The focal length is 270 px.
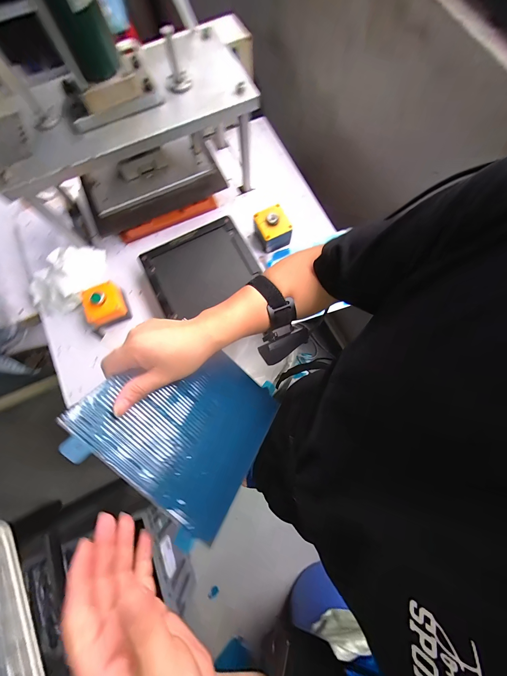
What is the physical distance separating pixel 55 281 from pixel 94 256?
0.103 meters

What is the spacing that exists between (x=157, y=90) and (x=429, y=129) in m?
0.705

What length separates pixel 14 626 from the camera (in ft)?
1.508

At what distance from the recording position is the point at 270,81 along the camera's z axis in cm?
94.9

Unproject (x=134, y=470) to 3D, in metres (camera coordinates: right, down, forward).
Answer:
(-0.146, 0.162, 0.326)

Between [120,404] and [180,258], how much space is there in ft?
1.361

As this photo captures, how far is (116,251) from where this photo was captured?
26.34 inches

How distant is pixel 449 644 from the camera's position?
12.8 cm

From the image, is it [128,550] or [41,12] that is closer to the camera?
[128,550]

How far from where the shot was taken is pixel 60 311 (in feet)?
2.019

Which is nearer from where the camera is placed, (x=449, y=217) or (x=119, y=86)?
(x=449, y=217)

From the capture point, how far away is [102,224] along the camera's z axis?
24.21 inches

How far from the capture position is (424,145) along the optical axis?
81.5 cm

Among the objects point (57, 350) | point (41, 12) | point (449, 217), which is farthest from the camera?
point (57, 350)

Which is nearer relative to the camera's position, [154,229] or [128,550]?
[128,550]

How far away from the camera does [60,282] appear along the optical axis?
0.595m

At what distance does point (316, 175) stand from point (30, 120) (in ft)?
3.932

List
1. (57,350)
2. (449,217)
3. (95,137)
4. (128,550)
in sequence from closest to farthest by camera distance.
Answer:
1. (449,217)
2. (128,550)
3. (95,137)
4. (57,350)

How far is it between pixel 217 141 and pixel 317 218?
35.9cm

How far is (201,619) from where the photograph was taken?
3.198ft

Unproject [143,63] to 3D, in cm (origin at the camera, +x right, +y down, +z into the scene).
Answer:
(-21.0, -52.4, 50.9)

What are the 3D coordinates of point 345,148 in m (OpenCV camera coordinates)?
(0.359, -0.743, 1.044)

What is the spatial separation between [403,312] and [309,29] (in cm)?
82.2
